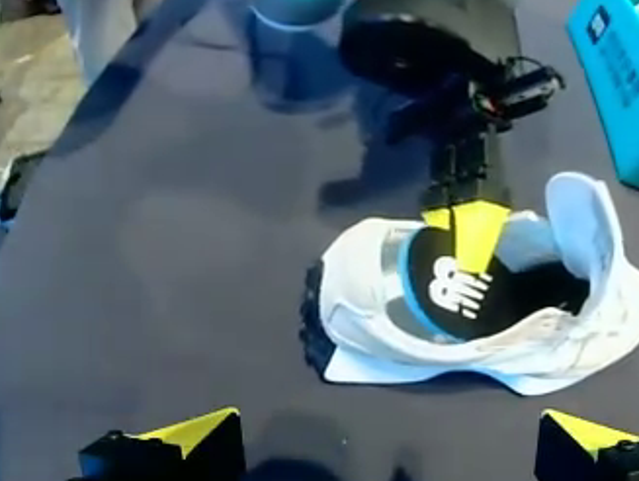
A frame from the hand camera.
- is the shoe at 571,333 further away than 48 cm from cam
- No
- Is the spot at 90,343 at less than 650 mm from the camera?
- Yes
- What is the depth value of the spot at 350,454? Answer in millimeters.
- About 256 mm
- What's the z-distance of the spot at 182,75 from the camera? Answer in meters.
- About 0.430 m
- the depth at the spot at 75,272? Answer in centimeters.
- About 31.6 cm
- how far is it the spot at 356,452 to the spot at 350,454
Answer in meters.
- About 0.004 m
